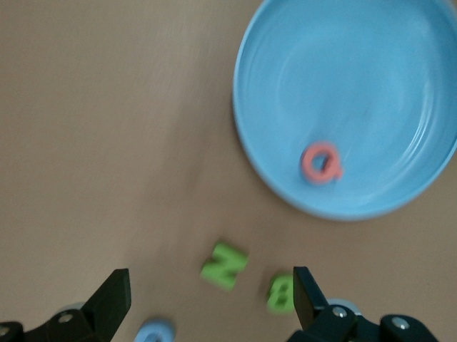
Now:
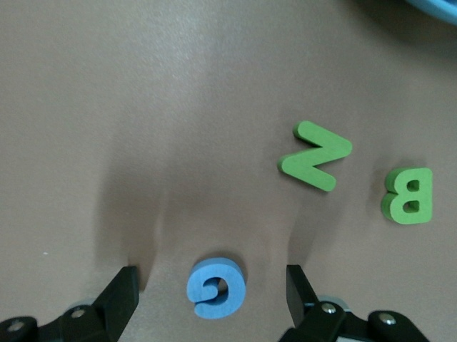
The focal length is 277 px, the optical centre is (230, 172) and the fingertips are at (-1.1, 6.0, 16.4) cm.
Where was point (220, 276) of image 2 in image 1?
[157, 333]
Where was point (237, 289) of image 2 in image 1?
out of view
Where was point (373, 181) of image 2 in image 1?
[260, 283]
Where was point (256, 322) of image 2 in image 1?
out of view
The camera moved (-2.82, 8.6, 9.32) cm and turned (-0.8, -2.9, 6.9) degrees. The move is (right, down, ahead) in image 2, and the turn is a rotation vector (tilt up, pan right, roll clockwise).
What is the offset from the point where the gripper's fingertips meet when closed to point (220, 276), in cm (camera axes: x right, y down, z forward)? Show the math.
Match in image 1: (157, 333)
Lens distortion: small
With the camera's turn undone = (157, 333) rotated by (0.8, 2.9, -6.9) degrees = (191, 333)
Shift in y = 333 - 276 = 57 px
Pixels from centre = 333 - 172 = 161 px
Depth = (focal length · move down - pixels from centre · move ahead) / shift = (277 · 8.6 - 161 · 9.32) / 57 = (2382.2 - 1500.52) / 57 = 881.68 / 57 = 15.5 cm
Right of the camera = (x - centre x) · depth / focal length = (220 - 230) · 15.5 / 277 = -0.6 cm
Down from the camera = (y - centre y) · depth / focal length = (276 - 172) · 15.5 / 277 = 5.8 cm
Offset = (right, down, depth) - fingertips = (-0.6, 5.8, 15.5) - (-1.1, 6.0, 16.4) = (0.5, -0.2, -0.9) cm
Between the fingers? yes
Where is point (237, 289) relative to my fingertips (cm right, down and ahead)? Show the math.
Match in image 1: out of view, so can't triangulate
Estimated depth ≈ 14.7 cm
Right of the camera = (x - centre x) · depth / focal length = (237 - 230) · 14.7 / 277 = 0.4 cm
Down from the camera = (y - centre y) · depth / focal length = (289 - 172) · 14.7 / 277 = 6.2 cm
Offset = (right, down, depth) - fingertips = (0.4, 6.2, 14.7) - (-1.1, 6.0, 16.4) = (1.5, 0.2, -1.7) cm
Between the fingers? yes
